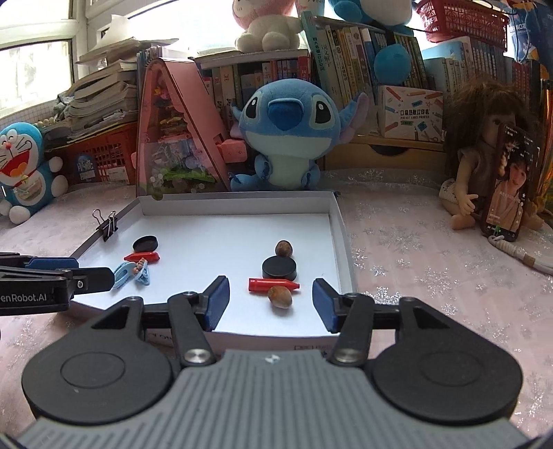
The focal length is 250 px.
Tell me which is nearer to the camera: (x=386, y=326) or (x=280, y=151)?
(x=386, y=326)

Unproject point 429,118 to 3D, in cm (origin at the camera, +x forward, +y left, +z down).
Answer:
(38.2, -28.5, -18.4)

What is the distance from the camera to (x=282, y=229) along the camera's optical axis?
32.7 centimetres

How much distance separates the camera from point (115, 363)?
4.7cm

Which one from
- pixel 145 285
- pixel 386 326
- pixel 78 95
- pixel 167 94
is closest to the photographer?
pixel 386 326

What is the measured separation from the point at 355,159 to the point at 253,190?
0.195 meters

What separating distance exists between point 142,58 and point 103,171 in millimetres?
282

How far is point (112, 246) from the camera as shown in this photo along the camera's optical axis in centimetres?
30.3

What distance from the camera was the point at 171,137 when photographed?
0.381 metres

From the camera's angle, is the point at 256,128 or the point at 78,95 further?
the point at 78,95

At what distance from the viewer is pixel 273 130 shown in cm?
33.2

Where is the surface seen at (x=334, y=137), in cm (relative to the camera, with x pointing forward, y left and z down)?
(35.0, -8.7, -11.7)

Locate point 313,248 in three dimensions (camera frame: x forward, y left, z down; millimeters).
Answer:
(288, -45, 32)

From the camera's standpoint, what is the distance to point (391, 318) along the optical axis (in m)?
0.079

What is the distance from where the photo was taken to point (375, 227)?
319 millimetres

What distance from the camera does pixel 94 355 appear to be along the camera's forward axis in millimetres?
47

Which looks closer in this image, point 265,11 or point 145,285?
point 145,285

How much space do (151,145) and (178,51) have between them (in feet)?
0.907

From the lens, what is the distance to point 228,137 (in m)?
0.447

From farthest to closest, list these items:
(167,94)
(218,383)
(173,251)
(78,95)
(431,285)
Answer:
(78,95)
(167,94)
(173,251)
(431,285)
(218,383)

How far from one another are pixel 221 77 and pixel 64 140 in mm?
436

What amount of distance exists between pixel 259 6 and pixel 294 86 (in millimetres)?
292

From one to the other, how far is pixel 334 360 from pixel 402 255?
0.815 ft
